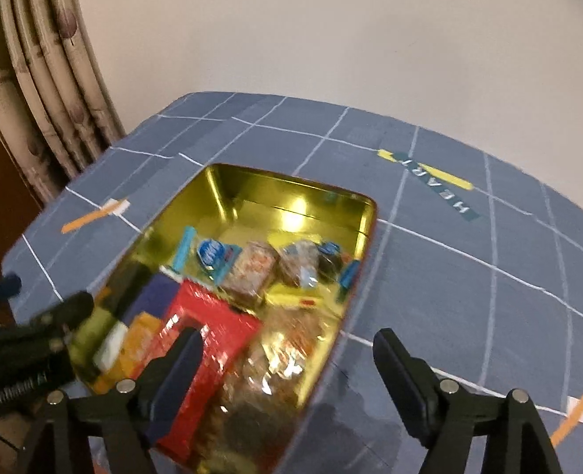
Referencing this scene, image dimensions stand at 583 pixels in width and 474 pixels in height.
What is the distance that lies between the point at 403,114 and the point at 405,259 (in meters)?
0.296

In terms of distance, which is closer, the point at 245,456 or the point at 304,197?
the point at 245,456

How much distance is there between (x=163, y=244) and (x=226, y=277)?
79 millimetres

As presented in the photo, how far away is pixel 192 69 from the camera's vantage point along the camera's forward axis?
53.4cm

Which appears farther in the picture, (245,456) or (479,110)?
(479,110)

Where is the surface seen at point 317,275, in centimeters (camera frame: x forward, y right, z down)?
(19.4, 1.9, 2.8)

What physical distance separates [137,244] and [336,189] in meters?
0.179

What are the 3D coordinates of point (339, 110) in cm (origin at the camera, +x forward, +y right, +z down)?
(43.8, 8.5, -22.5)

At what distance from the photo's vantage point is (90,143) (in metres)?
0.768

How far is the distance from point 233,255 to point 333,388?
0.470 ft

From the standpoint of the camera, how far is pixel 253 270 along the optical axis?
0.211 metres

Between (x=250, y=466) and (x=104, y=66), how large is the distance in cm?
110.5

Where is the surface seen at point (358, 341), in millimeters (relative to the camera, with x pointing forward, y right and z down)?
(193, 52, 80)

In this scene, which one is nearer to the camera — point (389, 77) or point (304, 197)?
point (304, 197)

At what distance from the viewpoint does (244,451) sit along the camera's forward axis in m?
0.117

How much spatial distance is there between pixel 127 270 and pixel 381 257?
22.9cm

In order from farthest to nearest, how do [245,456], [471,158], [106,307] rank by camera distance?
[471,158], [106,307], [245,456]

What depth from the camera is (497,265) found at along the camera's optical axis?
22.4 cm

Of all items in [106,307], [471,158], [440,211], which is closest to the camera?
[106,307]

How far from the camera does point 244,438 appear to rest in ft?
0.389

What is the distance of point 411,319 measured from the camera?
201 mm

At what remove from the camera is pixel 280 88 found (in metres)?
0.482

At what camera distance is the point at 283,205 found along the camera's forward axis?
0.277m
